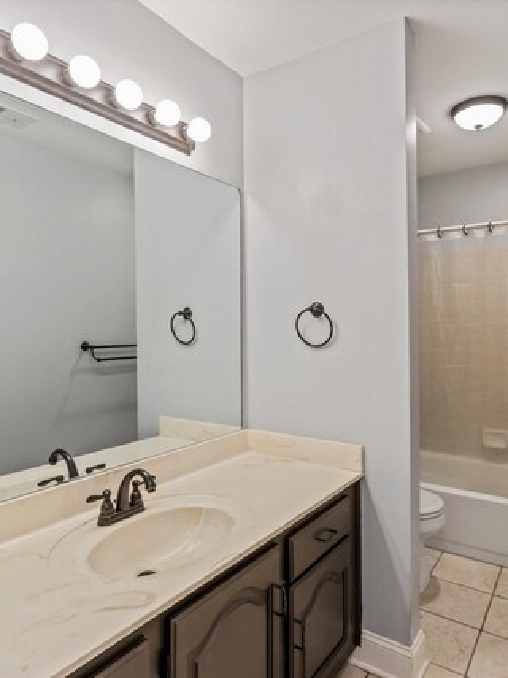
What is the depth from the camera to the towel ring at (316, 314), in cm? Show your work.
Opposite edges: (302, 308), (326, 346)
True size parallel to the image plane ≈ 18.5 cm
Apparent size = √((326 - 302)² + (346 - 308)²) = 45 px
Focal length ≈ 460 px
Depth = focal length × true size / apparent size = 460 × 18.5 / 45 = 189.1 cm
